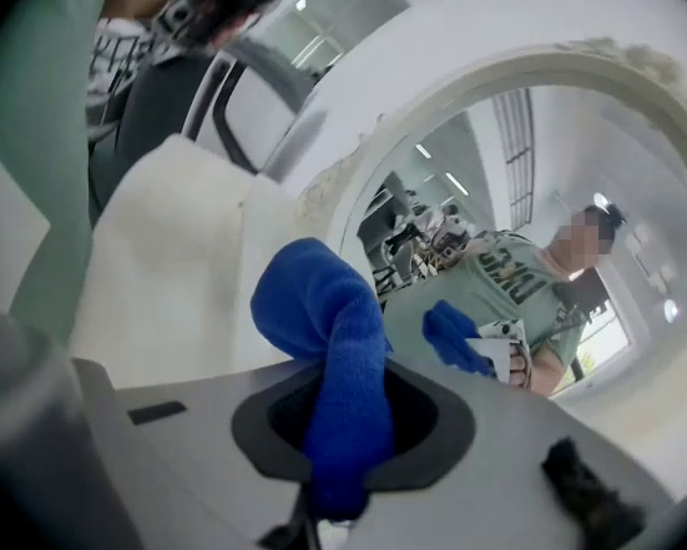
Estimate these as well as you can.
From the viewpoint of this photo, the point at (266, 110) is fifty-one centimetres away.
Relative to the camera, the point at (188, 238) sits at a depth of thirty-three centimetres.
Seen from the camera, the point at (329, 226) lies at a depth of thirty-two centimetres.
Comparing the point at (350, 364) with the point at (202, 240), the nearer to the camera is the point at (350, 364).
